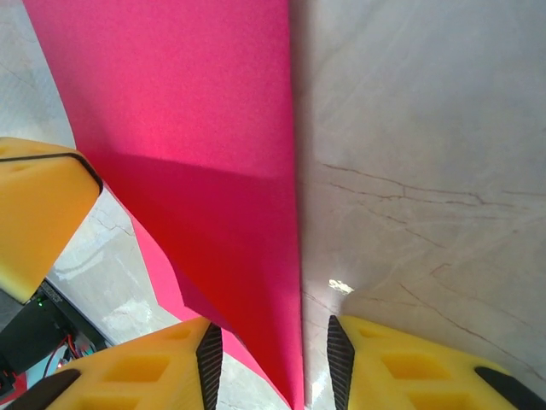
measured depth of the surface at (348, 125) = 6.7 cm
measured depth of the surface at (305, 184) = 8.0 cm
measured depth of the surface at (427, 272) = 7.0 cm
measured depth of the surface at (123, 132) = 11.1 cm
